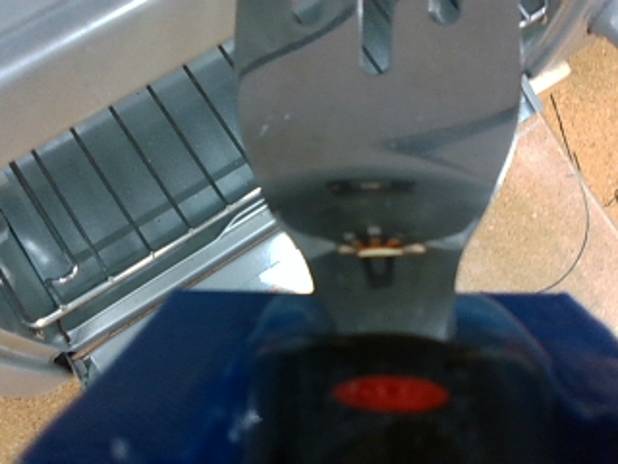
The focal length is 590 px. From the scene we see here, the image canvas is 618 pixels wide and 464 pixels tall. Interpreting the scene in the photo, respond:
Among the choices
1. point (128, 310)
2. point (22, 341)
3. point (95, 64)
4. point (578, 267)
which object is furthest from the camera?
point (578, 267)

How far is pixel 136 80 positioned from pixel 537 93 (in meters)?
0.269

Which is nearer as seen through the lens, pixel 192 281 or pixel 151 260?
pixel 151 260

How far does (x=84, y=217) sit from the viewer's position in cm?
24.4

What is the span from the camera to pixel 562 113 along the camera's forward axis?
42.0 cm

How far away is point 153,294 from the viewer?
28.0cm

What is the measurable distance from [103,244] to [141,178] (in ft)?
0.103

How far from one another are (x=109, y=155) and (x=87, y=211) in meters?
0.025

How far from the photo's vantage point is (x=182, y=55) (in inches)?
6.10

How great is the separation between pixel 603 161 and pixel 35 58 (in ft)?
1.257

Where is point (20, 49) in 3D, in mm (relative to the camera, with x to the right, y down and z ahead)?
(-67, -41, 134)

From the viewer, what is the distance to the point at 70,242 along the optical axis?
243 mm

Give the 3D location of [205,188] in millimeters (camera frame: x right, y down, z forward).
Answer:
(-48, -18, 250)

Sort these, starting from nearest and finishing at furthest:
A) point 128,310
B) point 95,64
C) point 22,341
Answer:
point 95,64 → point 22,341 → point 128,310

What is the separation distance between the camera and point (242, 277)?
30.2 cm

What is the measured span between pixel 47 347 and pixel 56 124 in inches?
5.07

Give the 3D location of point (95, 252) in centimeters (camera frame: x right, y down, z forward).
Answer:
(-9.1, 0.9, 24.2)

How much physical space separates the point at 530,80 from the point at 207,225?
0.211 m

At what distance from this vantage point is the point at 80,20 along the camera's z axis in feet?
0.448

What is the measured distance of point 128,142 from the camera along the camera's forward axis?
25.1 centimetres

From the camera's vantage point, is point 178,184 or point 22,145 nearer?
point 22,145

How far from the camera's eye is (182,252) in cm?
27.9

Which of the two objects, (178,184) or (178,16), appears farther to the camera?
(178,184)
